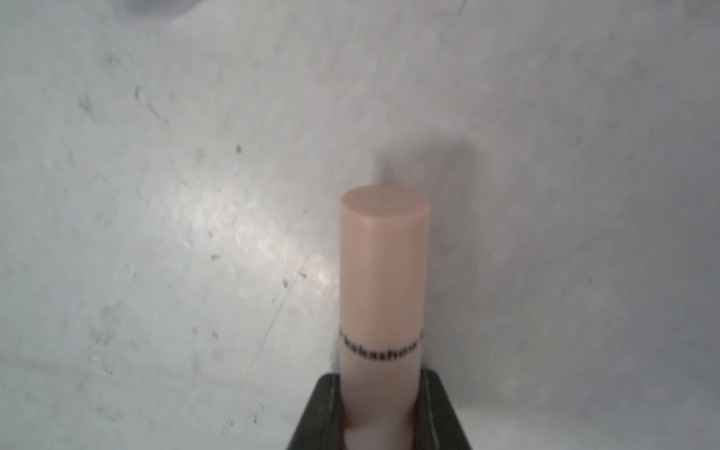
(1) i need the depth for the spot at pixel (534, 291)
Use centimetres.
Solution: ~8.4 centimetres
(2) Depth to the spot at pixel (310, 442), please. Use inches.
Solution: ~2.9 inches
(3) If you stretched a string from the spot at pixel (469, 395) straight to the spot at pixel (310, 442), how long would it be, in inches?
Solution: ~1.8 inches
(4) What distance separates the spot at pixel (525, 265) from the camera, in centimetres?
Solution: ~8.3 centimetres
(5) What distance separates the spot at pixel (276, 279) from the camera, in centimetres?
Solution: ~9.8 centimetres
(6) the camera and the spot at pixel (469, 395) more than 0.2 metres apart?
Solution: no
